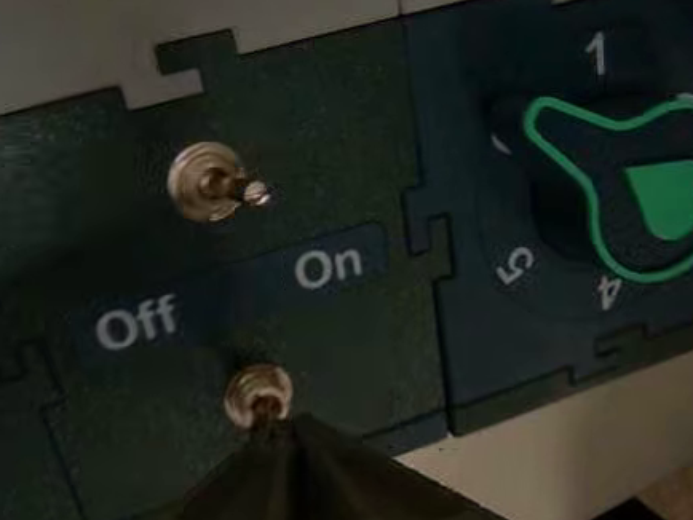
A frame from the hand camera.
### gripper aperture needed for the twin silver toggle?
0.7 in

### Give me the range from the camera to the green-edged knob.
6.0 in

### Which is nearer to us in this shot, the bottom switch or the twin silver toggle?
the twin silver toggle

### Between the bottom switch seen at (257, 396) and the green-edged knob seen at (637, 185), what's the distance?
3.9 in

